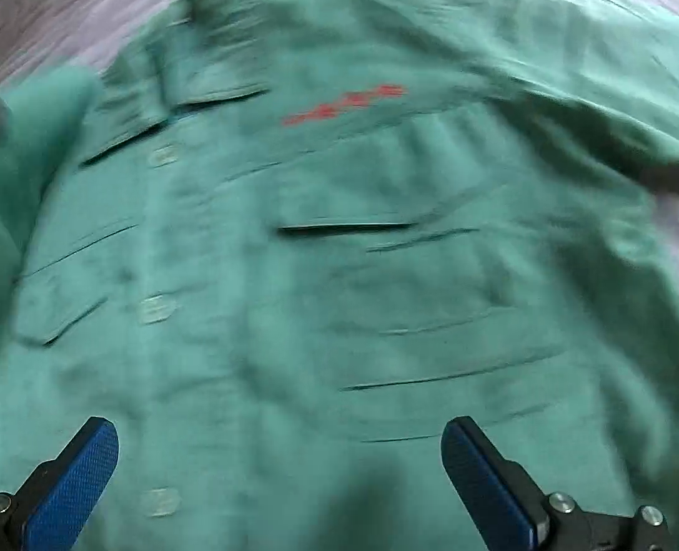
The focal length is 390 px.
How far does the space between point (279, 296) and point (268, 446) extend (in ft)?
0.239

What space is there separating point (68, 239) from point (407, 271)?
255 millimetres

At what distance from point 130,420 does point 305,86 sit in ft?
0.754

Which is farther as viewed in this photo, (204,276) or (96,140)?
(96,140)

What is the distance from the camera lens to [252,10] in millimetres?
249

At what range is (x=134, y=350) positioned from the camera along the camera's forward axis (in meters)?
0.192

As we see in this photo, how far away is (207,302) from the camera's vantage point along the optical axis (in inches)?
7.61

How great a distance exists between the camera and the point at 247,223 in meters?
0.208

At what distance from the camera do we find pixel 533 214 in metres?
0.174

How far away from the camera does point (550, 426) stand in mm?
131

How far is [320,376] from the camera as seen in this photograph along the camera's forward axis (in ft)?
0.540

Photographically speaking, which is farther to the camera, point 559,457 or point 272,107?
point 272,107

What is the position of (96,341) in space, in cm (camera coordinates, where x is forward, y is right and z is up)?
(20.3, -15.3, -4.0)

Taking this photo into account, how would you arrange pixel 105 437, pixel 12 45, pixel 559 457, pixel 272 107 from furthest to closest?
pixel 12 45 > pixel 272 107 > pixel 559 457 > pixel 105 437

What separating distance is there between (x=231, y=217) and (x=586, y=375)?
201 millimetres

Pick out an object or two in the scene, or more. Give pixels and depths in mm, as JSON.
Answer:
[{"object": "shirt", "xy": [351, 261], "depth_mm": 186}]

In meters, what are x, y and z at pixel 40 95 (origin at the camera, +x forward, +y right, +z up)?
(0.164, -0.179, 0.120)

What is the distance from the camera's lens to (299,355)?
0.563ft
